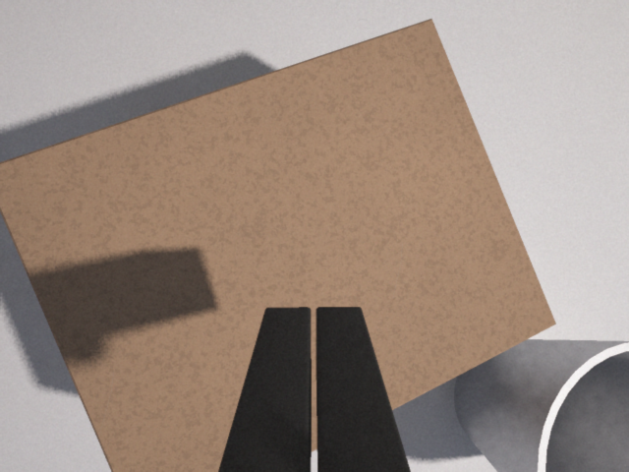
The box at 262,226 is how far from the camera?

13.1cm

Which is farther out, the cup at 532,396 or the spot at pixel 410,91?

the cup at 532,396

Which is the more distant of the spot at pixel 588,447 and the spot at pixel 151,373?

the spot at pixel 588,447

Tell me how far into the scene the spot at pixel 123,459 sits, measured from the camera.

12.0cm

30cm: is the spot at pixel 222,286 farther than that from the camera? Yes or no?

no

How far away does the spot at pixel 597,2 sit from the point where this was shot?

27.7cm

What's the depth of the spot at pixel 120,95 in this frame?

22.0cm

